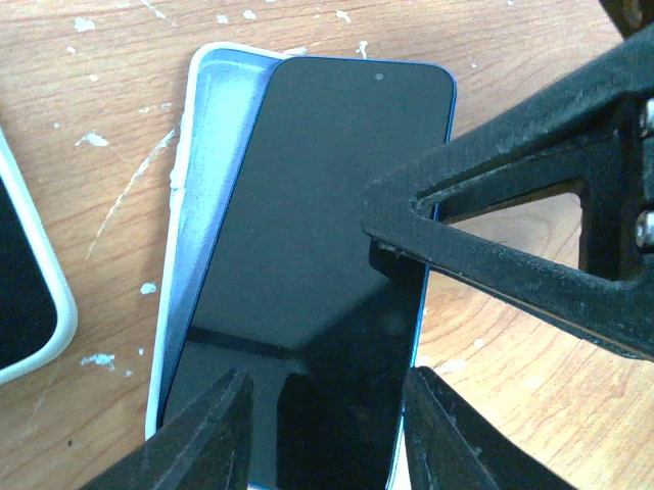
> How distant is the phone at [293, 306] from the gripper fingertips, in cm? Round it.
3
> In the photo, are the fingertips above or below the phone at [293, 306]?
below
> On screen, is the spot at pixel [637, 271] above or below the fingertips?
above
